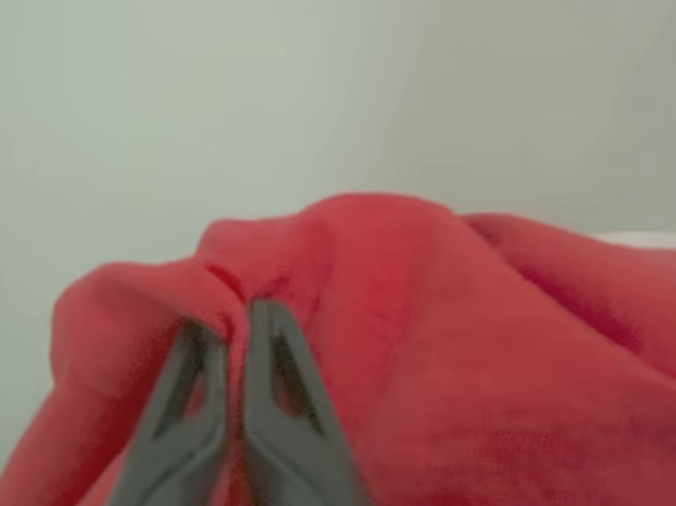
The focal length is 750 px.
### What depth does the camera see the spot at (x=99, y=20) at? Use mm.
Roughly 438 millimeters.

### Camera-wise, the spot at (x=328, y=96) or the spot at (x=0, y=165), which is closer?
The spot at (x=0, y=165).

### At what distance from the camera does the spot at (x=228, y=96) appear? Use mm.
Roughly 525 millimeters.

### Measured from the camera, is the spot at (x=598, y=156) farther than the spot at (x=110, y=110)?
Yes.

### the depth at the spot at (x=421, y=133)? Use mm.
Roughly 693 millimeters.

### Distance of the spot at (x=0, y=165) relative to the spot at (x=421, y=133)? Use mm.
Roughly 389 millimeters.

